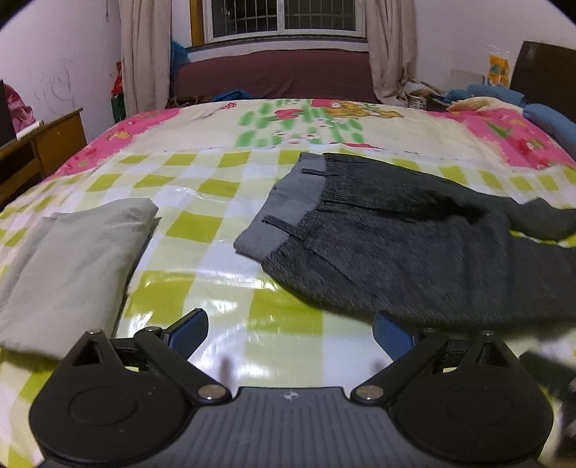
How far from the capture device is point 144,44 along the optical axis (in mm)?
1431

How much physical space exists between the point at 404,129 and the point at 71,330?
0.808 meters

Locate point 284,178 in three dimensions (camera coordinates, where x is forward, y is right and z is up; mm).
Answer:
(381, -7, 102)

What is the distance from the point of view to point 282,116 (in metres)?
0.750

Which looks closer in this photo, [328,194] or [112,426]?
[112,426]

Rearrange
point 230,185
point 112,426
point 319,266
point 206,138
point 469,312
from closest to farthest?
point 112,426 → point 469,312 → point 319,266 → point 230,185 → point 206,138

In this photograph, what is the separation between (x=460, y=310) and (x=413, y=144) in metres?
0.505

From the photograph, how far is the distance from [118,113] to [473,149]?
8.029 feet

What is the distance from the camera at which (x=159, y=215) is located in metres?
0.302

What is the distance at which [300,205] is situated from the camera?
325 millimetres

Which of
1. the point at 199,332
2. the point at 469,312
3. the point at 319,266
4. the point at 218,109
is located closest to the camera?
the point at 199,332

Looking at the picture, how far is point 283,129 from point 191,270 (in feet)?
1.655

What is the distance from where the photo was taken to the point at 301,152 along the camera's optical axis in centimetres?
44.6

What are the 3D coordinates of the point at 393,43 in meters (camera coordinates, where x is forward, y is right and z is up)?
(1.408, 0.752, 1.489)

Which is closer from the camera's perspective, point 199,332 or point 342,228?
point 199,332

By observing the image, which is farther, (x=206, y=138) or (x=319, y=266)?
(x=206, y=138)

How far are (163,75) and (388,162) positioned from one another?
2.043m

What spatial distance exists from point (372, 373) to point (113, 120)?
8.341 ft

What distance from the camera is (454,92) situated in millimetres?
1139

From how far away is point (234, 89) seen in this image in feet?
5.673

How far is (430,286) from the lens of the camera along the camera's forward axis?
0.748ft

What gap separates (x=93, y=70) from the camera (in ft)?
4.355

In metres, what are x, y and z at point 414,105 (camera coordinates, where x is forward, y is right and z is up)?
(1.595, 0.904, 1.047)
